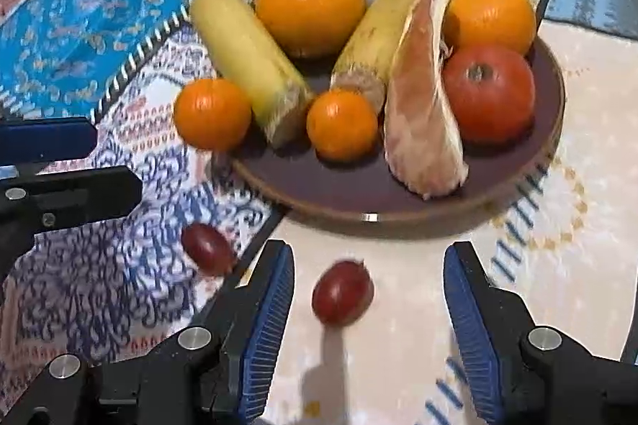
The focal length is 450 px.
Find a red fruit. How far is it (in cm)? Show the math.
Location: (487, 81)
Edges: (477, 45), (507, 141)
Apparent size = sqrt((507 - 477)**2 + (141 - 45)**2) = 101 px
Actual size ~ 4.6 cm
Distance from the camera = focal length * actual size / apparent size = 450 * 4.6 / 101 = 20.5 cm
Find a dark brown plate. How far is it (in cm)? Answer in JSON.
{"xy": [291, 175], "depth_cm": 20.8}
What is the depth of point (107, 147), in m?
0.243
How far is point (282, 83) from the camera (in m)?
0.206
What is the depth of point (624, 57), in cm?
25.0
